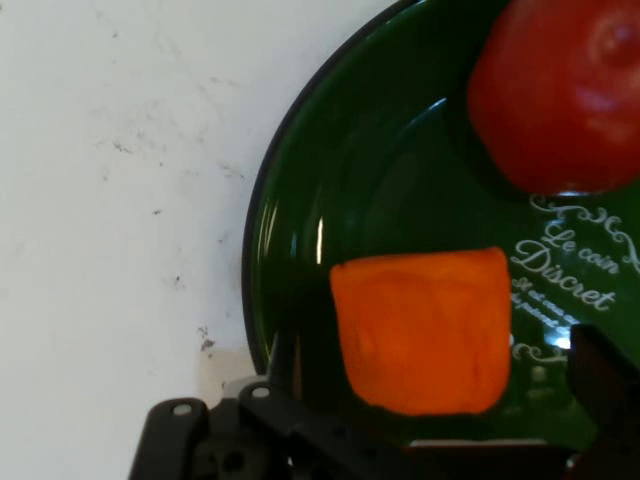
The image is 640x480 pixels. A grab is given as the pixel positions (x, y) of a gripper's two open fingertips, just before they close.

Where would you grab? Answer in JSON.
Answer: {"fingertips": [[314, 339], [543, 323]]}

